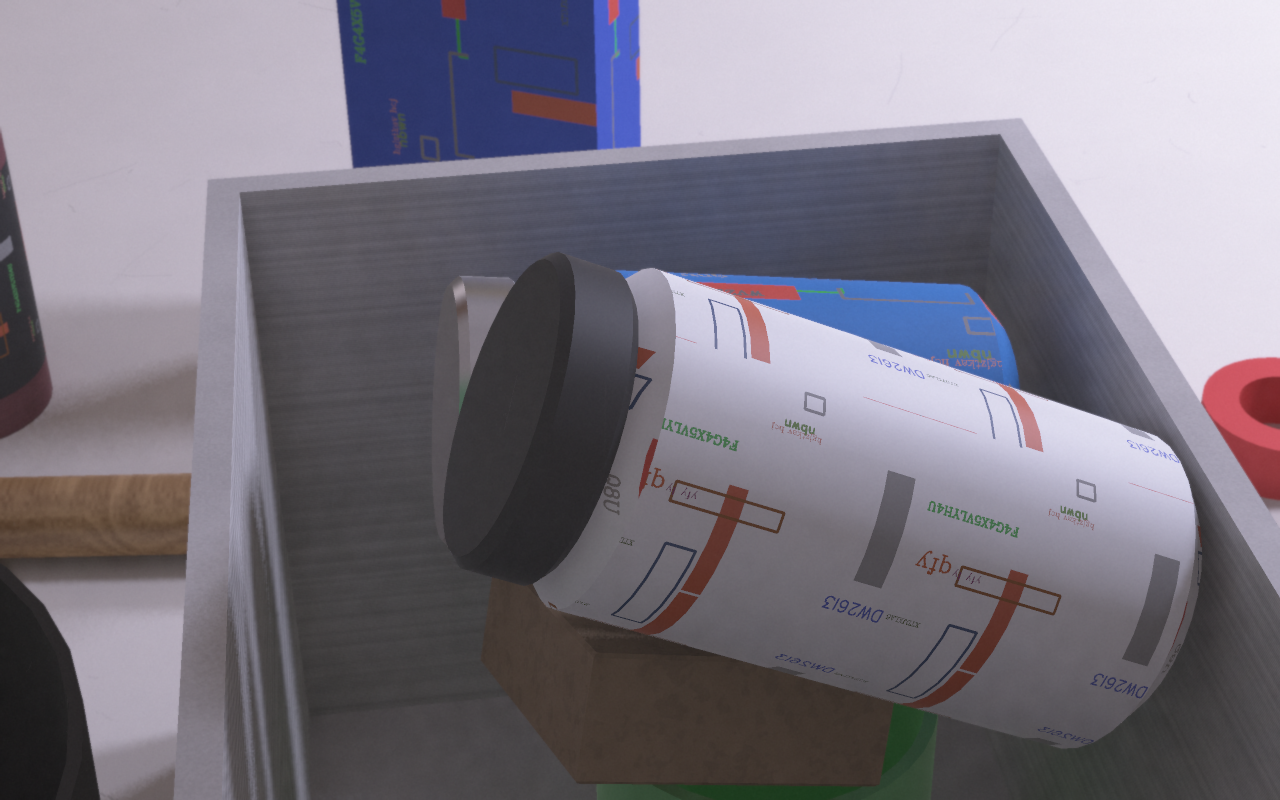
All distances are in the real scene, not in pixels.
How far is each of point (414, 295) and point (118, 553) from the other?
18.1cm

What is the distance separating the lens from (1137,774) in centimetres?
46.6

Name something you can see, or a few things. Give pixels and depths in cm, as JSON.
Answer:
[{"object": "jar", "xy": [820, 504], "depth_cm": 37.5}]

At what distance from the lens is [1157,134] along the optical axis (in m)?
0.890

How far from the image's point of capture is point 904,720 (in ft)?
1.662

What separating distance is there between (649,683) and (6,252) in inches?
14.11

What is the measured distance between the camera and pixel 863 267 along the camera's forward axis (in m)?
0.543

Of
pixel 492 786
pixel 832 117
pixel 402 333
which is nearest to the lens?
pixel 402 333

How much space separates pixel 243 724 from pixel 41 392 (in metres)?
0.367

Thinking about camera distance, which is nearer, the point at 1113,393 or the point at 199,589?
the point at 199,589

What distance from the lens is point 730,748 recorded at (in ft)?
1.408

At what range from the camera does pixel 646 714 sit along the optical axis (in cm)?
42.1

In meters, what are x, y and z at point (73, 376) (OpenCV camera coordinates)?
(-0.198, -0.008, 0.750)

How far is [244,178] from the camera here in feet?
1.680

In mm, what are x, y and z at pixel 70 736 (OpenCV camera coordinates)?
(-115, 68, 433)

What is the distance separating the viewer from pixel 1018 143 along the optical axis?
20.56 inches

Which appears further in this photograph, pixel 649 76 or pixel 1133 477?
pixel 649 76

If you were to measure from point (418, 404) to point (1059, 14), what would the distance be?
53.8 cm
